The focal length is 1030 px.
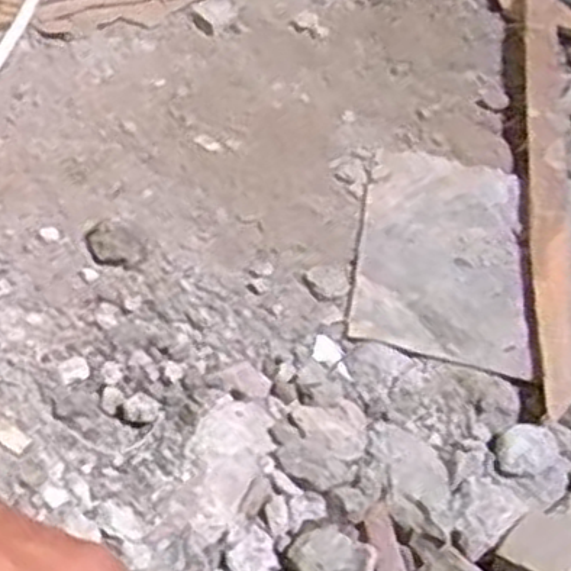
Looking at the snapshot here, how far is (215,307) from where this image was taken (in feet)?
1.694

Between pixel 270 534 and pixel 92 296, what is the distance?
0.155m

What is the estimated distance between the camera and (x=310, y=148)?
627 mm

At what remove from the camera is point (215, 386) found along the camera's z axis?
467mm

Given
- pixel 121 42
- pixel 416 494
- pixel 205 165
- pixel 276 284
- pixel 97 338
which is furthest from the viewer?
pixel 121 42

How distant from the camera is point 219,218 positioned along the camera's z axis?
572mm

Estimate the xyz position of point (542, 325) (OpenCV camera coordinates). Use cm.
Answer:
(12.8, 2.0, 52.0)

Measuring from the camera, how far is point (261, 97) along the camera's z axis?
660mm

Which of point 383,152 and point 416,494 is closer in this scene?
point 416,494

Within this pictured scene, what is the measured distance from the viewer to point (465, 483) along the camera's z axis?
452 mm

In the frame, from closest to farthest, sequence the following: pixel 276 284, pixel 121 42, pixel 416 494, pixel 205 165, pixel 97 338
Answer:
1. pixel 416 494
2. pixel 97 338
3. pixel 276 284
4. pixel 205 165
5. pixel 121 42

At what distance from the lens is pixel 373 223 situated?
56.7 centimetres

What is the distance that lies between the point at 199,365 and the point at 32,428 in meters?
0.080

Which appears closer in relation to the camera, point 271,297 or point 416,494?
point 416,494

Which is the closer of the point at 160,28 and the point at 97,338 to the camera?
the point at 97,338

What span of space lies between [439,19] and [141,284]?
1.164ft

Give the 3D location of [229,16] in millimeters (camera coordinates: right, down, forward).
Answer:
(-38, -184, 703)

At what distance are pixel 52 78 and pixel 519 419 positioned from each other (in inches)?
13.98

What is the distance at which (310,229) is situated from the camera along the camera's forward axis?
1.872 ft

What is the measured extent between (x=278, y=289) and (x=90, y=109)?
0.187 meters

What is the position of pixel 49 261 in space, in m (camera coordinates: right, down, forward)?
(-0.121, -0.012, 0.528)

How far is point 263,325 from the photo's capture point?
20.14 inches

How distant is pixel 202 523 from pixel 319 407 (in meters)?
0.087
